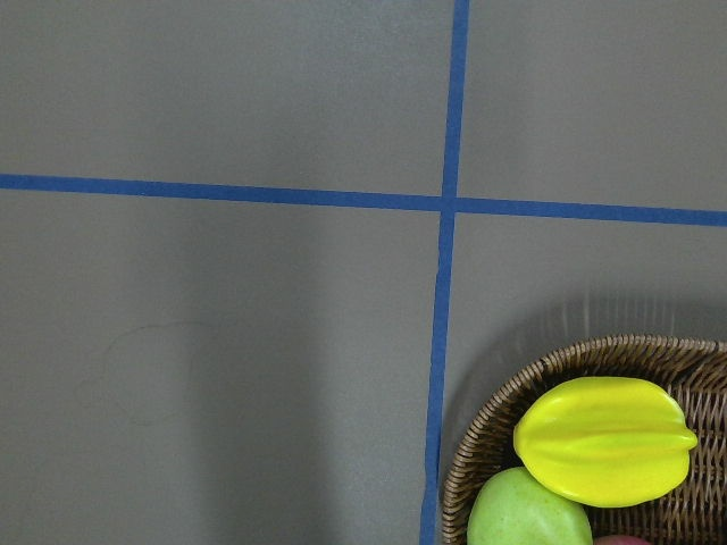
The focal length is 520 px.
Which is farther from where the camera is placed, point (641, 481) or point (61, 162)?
point (61, 162)

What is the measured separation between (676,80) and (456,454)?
0.285 meters

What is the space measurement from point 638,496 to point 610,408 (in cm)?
5.0

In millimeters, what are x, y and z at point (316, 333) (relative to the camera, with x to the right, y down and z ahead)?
(-33, 43, 360)

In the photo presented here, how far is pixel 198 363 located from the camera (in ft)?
1.187

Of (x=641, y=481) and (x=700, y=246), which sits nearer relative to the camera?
(x=641, y=481)

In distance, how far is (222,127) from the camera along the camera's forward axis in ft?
1.161

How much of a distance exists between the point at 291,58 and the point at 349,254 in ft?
0.450

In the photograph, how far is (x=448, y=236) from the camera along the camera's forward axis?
1.165 ft

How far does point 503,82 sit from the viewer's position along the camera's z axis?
0.349 meters

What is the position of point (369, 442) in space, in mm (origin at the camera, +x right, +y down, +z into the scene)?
(4, 119, 363)

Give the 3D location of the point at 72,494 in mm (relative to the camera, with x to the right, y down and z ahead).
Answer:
(-205, 158, 367)

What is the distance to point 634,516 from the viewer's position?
13.80 inches

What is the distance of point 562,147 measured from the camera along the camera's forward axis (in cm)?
35.0

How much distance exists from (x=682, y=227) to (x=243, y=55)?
0.317 m

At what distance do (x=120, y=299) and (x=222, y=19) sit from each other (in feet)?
0.661

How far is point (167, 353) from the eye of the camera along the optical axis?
14.24 inches

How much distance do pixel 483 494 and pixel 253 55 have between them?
1.052 feet

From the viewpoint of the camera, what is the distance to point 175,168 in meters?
0.356

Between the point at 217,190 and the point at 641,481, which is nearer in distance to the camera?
the point at 641,481

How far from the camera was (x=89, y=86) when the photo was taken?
354 millimetres
